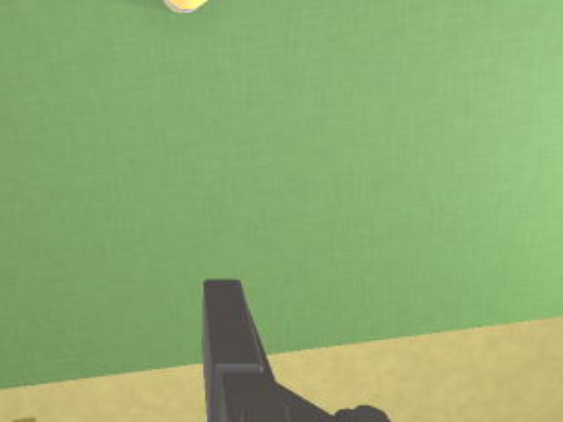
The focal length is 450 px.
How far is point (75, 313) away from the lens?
54.8 cm

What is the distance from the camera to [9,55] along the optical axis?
0.418 m

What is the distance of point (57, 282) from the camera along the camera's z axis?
0.526 metres

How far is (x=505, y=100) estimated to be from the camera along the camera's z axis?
0.587 m

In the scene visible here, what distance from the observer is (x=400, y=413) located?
6.793 feet

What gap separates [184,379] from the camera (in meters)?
1.770

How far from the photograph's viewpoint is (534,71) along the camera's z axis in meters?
0.582
